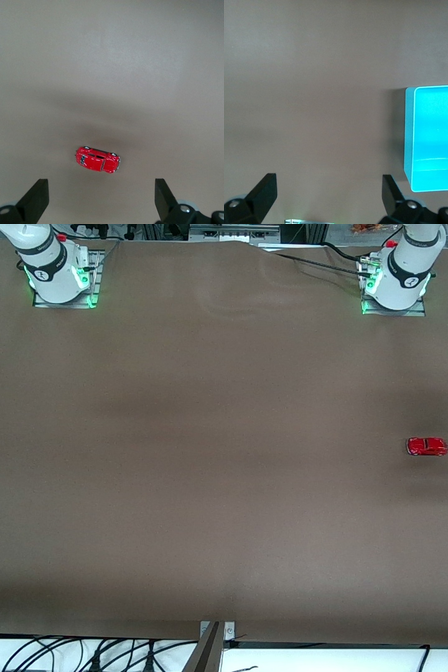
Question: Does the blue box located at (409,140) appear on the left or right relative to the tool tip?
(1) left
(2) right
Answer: 2

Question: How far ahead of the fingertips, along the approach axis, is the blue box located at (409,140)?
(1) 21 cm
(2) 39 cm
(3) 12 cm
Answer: 2

